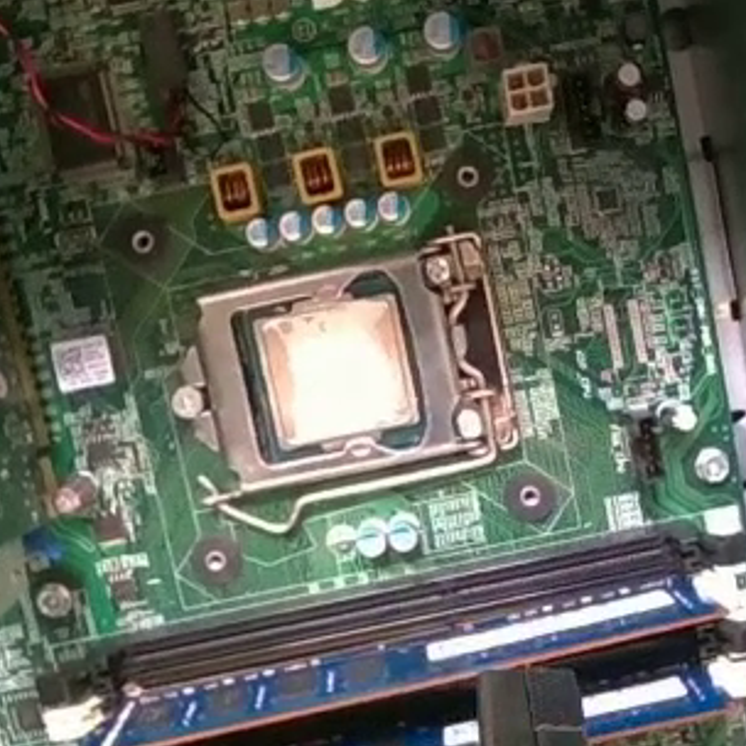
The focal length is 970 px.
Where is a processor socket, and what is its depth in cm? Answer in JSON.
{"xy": [342, 374], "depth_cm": 21.8}
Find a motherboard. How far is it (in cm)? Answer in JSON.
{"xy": [224, 207], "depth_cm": 21.3}
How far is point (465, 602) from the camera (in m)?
0.22
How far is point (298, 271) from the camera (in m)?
0.22
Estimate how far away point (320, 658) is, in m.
0.22
